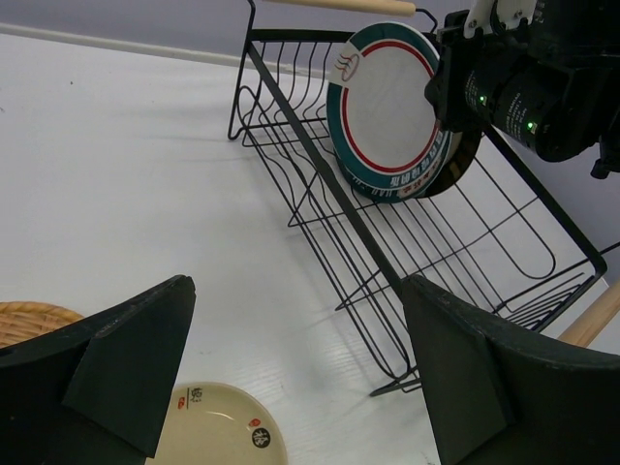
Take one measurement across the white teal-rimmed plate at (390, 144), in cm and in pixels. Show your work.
Actual size ≈ 20.9 cm
Edges: (371, 25), (400, 190)
Size in the image = √((400 - 371)² + (190 - 25)²) = 168 px
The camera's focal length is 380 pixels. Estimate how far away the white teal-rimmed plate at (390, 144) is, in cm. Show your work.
Distance = focal length · actual size / size in the image = 380 · 20.9 / 168 = 47.3 cm
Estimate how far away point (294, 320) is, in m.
0.431
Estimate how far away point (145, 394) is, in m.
0.107
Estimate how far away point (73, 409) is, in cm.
7.5
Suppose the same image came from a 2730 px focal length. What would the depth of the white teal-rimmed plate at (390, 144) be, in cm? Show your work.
Distance = focal length · actual size / size in the image = 2730 · 20.9 / 168 = 339.6 cm
